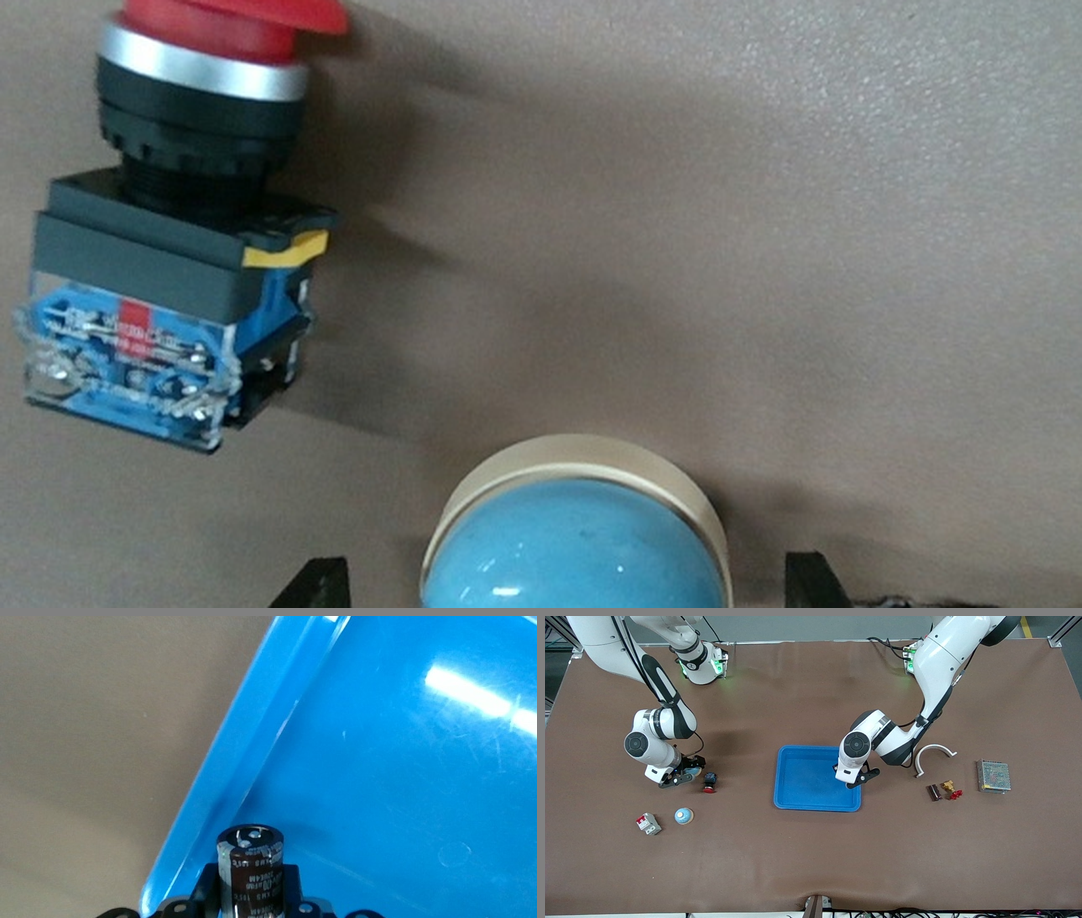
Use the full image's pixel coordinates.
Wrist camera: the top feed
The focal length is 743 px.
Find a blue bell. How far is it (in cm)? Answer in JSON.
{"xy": [574, 603], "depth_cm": 12.4}
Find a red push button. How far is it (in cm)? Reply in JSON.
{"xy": [182, 202], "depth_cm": 11.6}
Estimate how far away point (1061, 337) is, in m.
0.14
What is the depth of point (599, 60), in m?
0.13
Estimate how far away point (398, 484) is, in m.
0.16
